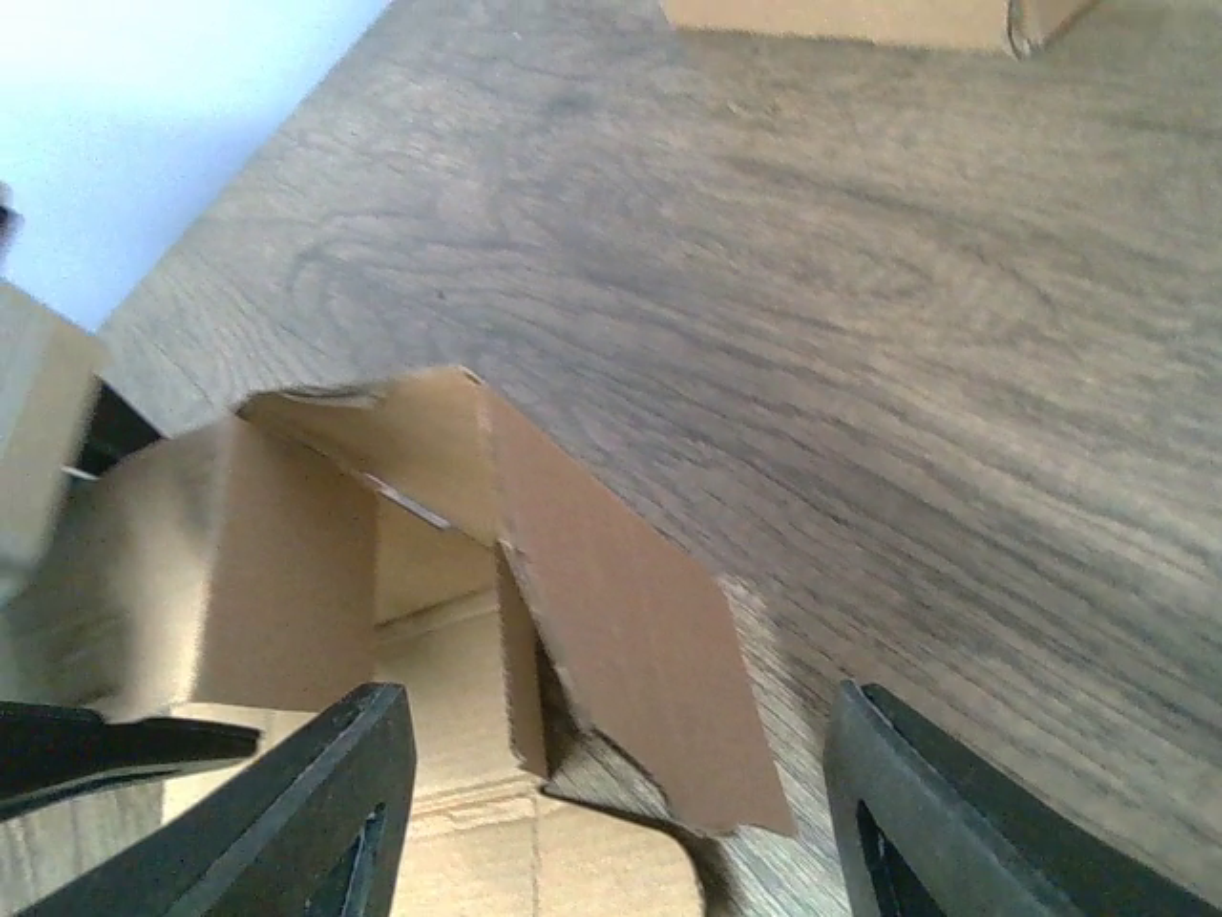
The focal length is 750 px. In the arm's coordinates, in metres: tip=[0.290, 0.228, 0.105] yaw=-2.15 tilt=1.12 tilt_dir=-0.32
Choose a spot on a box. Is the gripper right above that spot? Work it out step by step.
Box: at (1016, 27)
Where the gripper would land: (817, 835)
Error right in the image ≈ 0.104 m
Error up in the image ≈ 0.219 m
Image right, in the arm's axes = (cos(yaw), sin(yaw)) = (cos(-2.15), sin(-2.15)) = (-0.547, -0.837)
Image up, in the arm's axes = (-sin(yaw), cos(yaw)) = (0.837, -0.547)
Move = error right × image right + error up × image up = 0.104 × (-0.547, -0.837) + 0.219 × (0.837, -0.547) = (0.126, -0.207) m
Goal = tip + move = (0.290, 0.228) + (0.126, -0.207) = (0.416, 0.021) m
Length of the move = √(0.126² + (-0.207)²) = 0.242 m
Lined up (within 0.02 m)? 0.242 ≥ 0.02, so no
